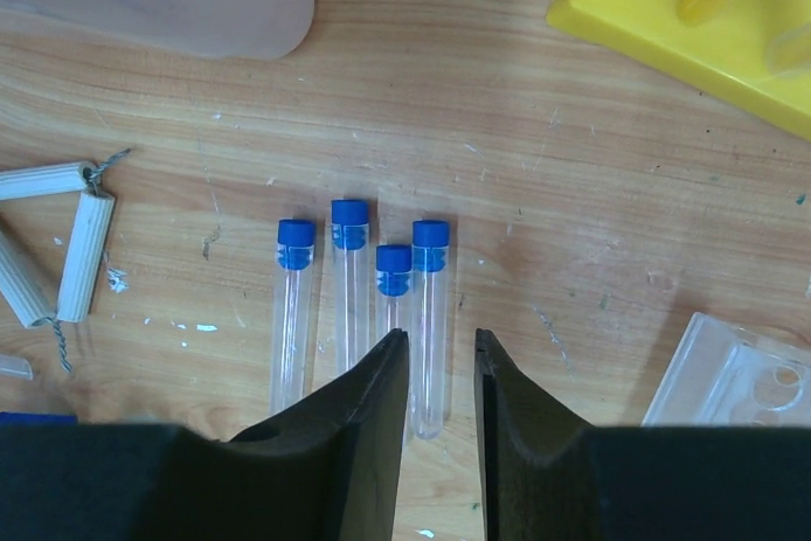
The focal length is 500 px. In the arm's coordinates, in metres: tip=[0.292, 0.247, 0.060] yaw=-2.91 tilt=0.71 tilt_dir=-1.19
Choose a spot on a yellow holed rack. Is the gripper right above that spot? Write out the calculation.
Yellow holed rack: pixel (789, 105)
Spot straight below the gripper: (460, 311)
Gap right in the image: about 0.102 m
Gap up in the image: about 0.070 m
Image right, in the arm's axes = (cos(yaw), sin(yaw)) = (cos(-2.91), sin(-2.91)) = (-0.973, -0.230)
Image up, in the arm's axes = (-sin(yaw), cos(yaw)) = (0.230, -0.973)
Move = gap right * image right + gap up * image up = 0.102 * (-0.973, -0.230) + 0.070 * (0.230, -0.973) = (-0.083, -0.092) m
New position = tip + move = (0.292, 0.247) + (-0.083, -0.092) = (0.209, 0.155) m
Length of the move = sqrt((-0.083)^2 + (-0.092)^2) = 0.124 m
Lined up (within 0.02 m)? 0.124 >= 0.02, so no
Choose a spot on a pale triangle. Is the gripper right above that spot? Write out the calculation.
Pale triangle: pixel (82, 251)
Spot straight below the gripper: (460, 311)
Gap right in the image: about -0.146 m
Gap up in the image: about 0.022 m
Image right, in the arm's axes = (cos(yaw), sin(yaw)) = (cos(-2.91), sin(-2.91)) = (-0.973, -0.230)
Image up, in the arm's axes = (-sin(yaw), cos(yaw)) = (0.230, -0.973)
Move = gap right * image right + gap up * image up = -0.146 * (-0.973, -0.230) + 0.022 * (0.230, -0.973) = (0.147, 0.012) m
New position = tip + move = (0.292, 0.247) + (0.147, 0.012) = (0.439, 0.259) m
Length of the move = sqrt(0.147^2 + 0.012^2) = 0.147 m
Lined up (within 0.02 m)? 0.147 >= 0.02, so no
